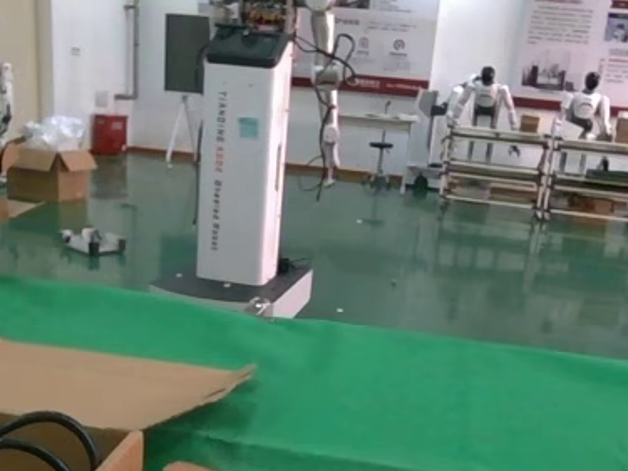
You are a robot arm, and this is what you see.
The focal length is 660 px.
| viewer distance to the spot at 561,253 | 480 cm. |
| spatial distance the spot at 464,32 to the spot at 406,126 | 102 cm. |
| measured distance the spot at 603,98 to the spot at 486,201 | 137 cm. |
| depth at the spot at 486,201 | 621 cm. |
